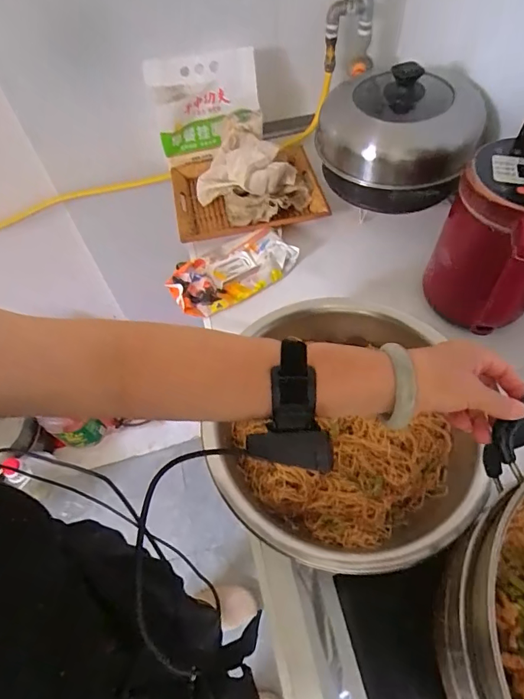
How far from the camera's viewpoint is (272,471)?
589 millimetres

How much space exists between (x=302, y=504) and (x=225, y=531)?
0.870m

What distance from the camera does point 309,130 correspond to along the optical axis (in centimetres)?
109.5

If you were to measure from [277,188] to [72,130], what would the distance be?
50.4cm

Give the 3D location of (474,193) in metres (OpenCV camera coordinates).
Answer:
(0.294, -0.215, 0.598)

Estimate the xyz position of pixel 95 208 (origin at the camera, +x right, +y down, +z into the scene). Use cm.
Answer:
(-69.2, -58.6, 178.5)

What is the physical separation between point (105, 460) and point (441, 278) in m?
1.195

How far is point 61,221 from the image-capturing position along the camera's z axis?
1257 mm

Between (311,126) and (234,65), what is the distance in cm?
24.5

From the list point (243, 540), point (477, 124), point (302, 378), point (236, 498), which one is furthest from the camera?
point (243, 540)

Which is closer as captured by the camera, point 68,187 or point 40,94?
point 40,94

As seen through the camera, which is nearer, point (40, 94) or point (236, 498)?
point (236, 498)

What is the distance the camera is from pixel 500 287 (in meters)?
0.770

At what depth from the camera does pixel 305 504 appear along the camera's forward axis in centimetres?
58.6

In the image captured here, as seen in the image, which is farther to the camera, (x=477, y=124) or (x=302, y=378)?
(x=477, y=124)

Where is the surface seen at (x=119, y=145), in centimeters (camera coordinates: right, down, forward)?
(-34.4, -49.0, 102.6)

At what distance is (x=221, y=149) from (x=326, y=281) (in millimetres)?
419

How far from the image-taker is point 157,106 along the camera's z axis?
38.06 inches

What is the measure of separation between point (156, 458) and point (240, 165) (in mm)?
990

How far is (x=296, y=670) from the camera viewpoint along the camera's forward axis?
541 millimetres

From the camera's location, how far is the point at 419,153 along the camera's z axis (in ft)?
2.465

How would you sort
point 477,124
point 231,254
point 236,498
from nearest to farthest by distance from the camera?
point 236,498 < point 477,124 < point 231,254

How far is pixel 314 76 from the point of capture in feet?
3.415
